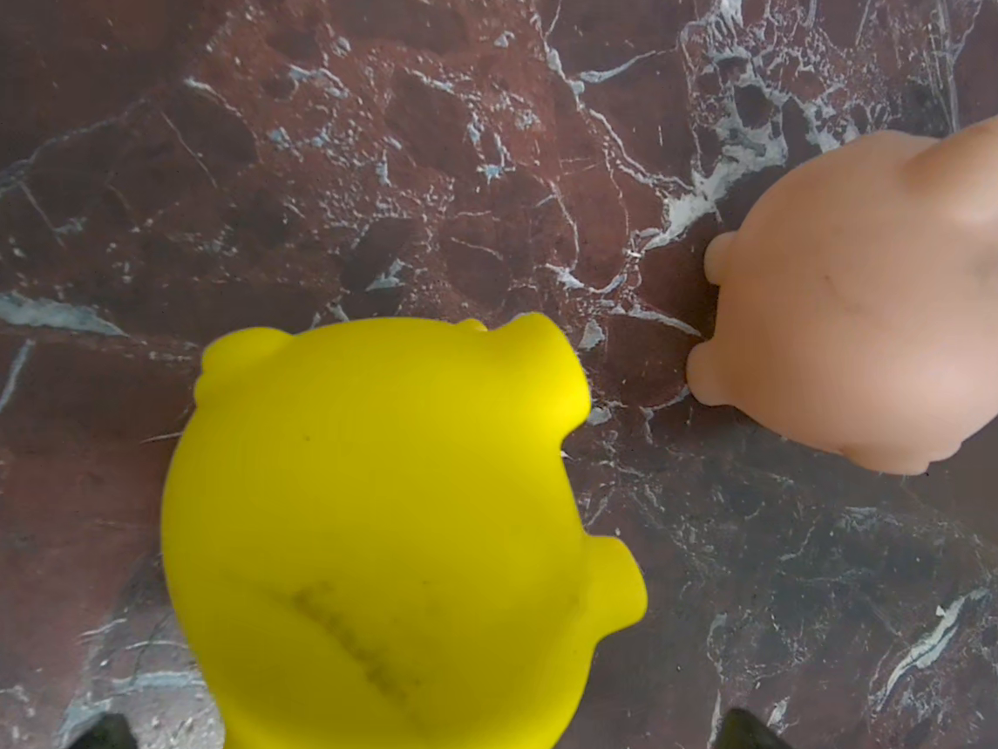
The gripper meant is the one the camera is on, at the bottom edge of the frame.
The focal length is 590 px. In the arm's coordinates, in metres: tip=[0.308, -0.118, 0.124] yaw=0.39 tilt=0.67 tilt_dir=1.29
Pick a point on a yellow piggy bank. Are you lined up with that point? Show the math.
Yellow piggy bank: pixel (378, 553)
Spot straight below the gripper: (386, 696)
Error right in the picture ≈ -0.001 m
Error up in the picture ≈ 0.024 m
Picture right, in the arm's axes = (cos(yaw), sin(yaw)) = (cos(0.39), sin(0.39)) = (0.925, 0.380)
Picture up, in the arm's axes = (-sin(yaw), cos(yaw)) = (-0.380, 0.925)
Move = error right × picture right + error up × picture up = -0.001 × (0.925, 0.380) + 0.024 × (-0.380, 0.925) = (-0.010, 0.022) m
New position = tip + move = (0.308, -0.118) + (-0.010, 0.022) = (0.298, -0.096) m
Length of the move = √((-0.010)² + 0.022²) = 0.024 m
Lined up (within 0.02 m)? 0.024 ≥ 0.02, so no
